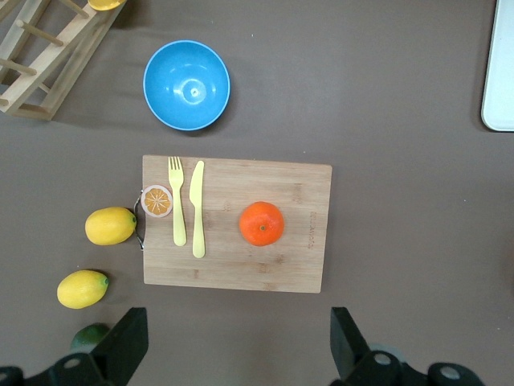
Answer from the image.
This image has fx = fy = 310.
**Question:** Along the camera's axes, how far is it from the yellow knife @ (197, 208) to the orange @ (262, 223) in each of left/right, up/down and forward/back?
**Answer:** right by 113mm, down by 21mm, back by 53mm

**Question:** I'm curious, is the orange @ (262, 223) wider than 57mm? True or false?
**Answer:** true

